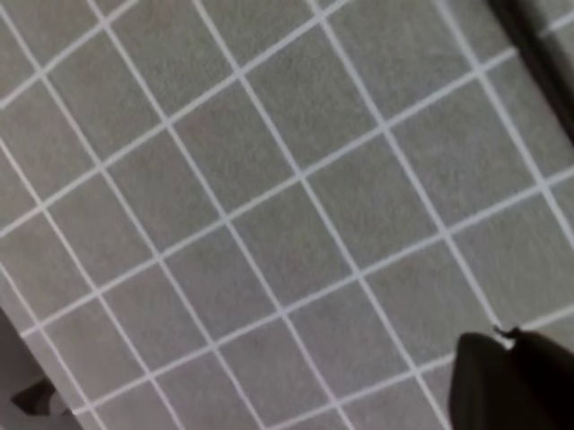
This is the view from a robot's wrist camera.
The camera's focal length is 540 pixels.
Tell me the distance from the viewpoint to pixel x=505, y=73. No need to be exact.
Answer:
Close to 20 centimetres.
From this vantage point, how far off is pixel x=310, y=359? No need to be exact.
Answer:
25 centimetres.
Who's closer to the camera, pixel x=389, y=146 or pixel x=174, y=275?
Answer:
It's pixel x=389, y=146.
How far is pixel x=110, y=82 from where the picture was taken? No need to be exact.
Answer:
It's 24 centimetres away.
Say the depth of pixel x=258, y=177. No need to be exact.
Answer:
It's 23 centimetres away.
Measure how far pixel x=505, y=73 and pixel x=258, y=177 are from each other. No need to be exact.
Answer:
Around 10 centimetres, point to point.
